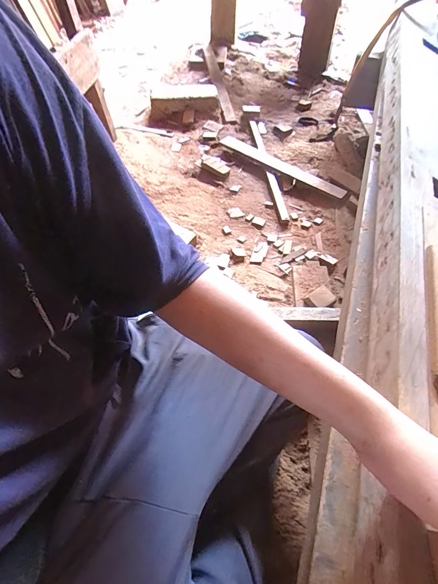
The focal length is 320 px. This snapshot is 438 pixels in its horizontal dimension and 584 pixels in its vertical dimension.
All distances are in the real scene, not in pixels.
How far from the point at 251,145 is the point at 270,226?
420 mm

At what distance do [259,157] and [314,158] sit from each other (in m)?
0.194

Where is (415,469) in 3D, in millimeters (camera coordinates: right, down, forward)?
(143, 129, 226)

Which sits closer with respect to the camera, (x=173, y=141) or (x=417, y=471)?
(x=417, y=471)

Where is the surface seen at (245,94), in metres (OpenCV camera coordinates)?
(0.133, -0.973, 1.565)

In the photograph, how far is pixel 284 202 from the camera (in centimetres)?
102.0

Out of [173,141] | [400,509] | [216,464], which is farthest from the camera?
[173,141]

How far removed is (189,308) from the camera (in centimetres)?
34.6

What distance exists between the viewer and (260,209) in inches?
39.63

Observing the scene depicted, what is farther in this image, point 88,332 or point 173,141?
point 173,141

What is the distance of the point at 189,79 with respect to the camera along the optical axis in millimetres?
1698

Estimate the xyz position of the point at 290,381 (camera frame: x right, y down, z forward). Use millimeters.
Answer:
(68, 85, 297)

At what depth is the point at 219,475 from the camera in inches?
15.90

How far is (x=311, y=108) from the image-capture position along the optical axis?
1.374 metres

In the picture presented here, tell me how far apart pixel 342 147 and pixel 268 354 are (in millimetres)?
1064

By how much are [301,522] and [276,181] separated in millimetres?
941

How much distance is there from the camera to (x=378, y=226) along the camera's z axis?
502 mm

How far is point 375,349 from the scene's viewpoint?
392 millimetres

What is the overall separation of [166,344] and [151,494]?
18.4cm

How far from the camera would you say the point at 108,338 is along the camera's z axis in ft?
1.372

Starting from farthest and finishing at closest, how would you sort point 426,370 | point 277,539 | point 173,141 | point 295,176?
point 173,141 → point 295,176 → point 277,539 → point 426,370

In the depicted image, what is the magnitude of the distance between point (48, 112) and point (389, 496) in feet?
1.397

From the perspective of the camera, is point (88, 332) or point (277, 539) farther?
point (277, 539)
